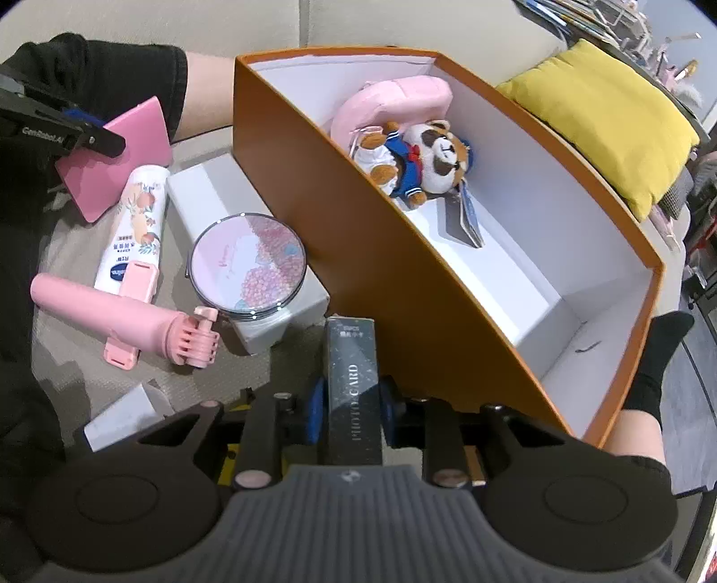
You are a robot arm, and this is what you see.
[request] Quick one: depth of point column 458, row 290 in m?
[reply] 0.124 metres.
[request] What distance is the yellow cushion from the camera at in m?
[reply] 0.496 metres.
[request] In this picture, how far from the camera is the orange storage box seen at column 340, row 215 in m?
[reply] 0.167 metres.
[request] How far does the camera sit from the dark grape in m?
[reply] I don't see a dark grape.
